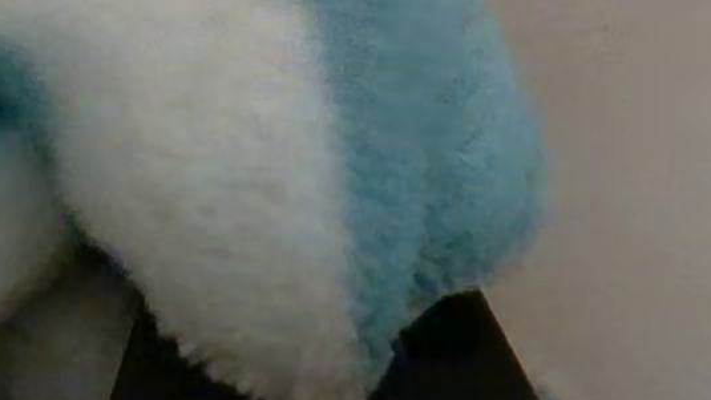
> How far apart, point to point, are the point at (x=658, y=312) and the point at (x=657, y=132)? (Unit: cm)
It comes to 2.9 cm.
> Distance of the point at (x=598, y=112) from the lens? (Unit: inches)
The depth is 5.8 in.
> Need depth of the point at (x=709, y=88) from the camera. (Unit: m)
About 0.149 m from the camera.
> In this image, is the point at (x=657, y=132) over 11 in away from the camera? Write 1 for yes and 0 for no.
0
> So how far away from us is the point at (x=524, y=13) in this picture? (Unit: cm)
About 15.3 cm.
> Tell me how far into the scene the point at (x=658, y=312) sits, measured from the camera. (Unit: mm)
Approximately 142 mm.
